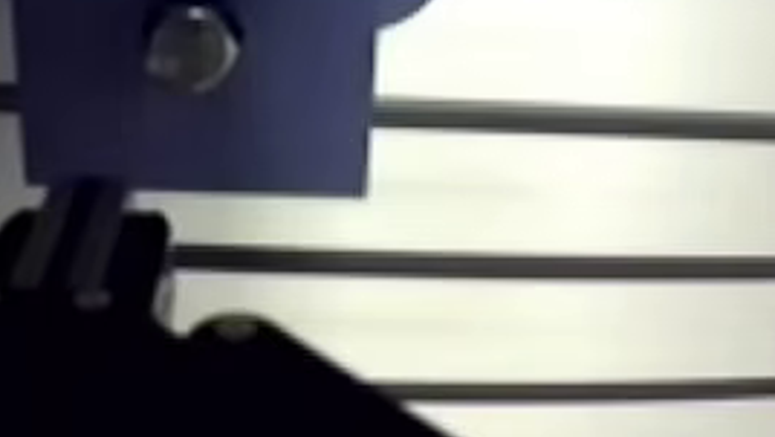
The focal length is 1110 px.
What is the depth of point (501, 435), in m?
0.359
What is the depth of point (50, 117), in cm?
22.9
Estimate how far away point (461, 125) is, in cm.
31.0
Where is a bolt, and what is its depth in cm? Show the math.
Position in the image: (192, 36)
Edges: (155, 29), (232, 68)
Size in pixels = √((232 − 155)² + (68 − 29)²) = 86 px
Actual size ≈ 1.7 cm
Depth = focal length × actual size ÷ size in pixels = 1110 × 1.7 ÷ 86 = 21.9 cm
